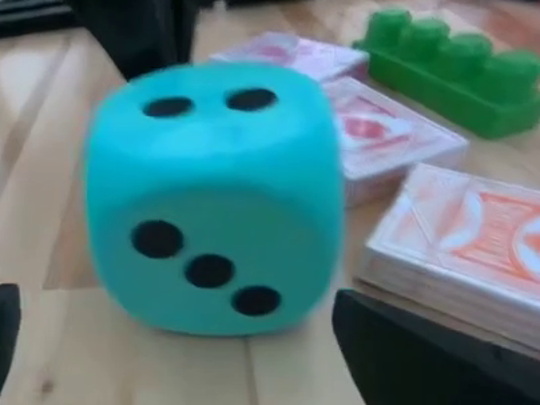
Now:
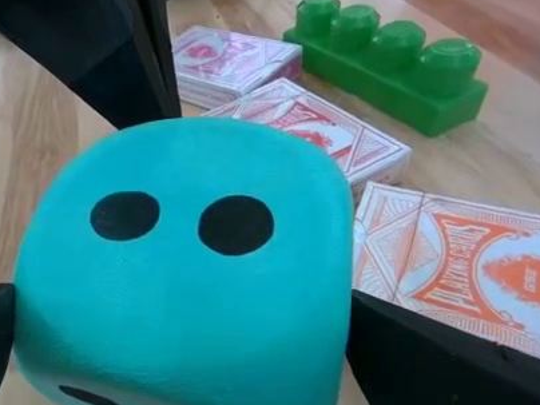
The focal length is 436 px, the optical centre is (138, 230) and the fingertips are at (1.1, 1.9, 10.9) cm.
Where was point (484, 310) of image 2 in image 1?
[519, 270]
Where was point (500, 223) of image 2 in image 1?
out of view
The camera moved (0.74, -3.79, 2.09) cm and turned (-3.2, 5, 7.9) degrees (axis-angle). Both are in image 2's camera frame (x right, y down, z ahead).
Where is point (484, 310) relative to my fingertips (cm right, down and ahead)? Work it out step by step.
In image 1: (519, 270)
Lens distortion: small
Corrected for the turn = (519, 270) rotated by (3.2, -5, -7.9) degrees = (457, 197)
Disparity in y = 197 - 310 = -113 px
Pixels from centre = 197 - 230 = -33 px
Depth = (focal length * move down - pixels from centre * move ahead) / disparity = (436 * (-3.79) - (-33) * 2.09) / (-113) = (-1652.44 - (-68.97)) / (-113) = -1583.47 / (-113) = 14.0 cm
Right of the camera ≈ 11.3 cm
Down from the camera ≈ 2.6 cm
From the fingertips = (right, down, depth) - fingertips = (11.3, 2.6, 14.0) - (1.1, 1.9, 10.9) = (10.2, 0.7, 3.1) cm
Would closing now pinch that exact spot? no
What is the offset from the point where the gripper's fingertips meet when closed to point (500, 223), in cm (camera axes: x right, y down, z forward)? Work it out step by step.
In image 1: out of view, so can't triangulate
Depth by eye ≈ 16.1 cm
Right of the camera = (x - centre x) * depth / focal length = (500 - 138) * 16.1 / 436 = 13.4 cm
Down from the camera = (y - centre y) * depth / focal length = (223 - 230) * 16.1 / 436 = -0.3 cm
From the fingertips = (right, down, depth) - fingertips = (13.4, -0.3, 16.1) - (1.1, 1.9, 10.9) = (12.3, -2.2, 5.2) cm
Would closing now pinch that exact spot? no
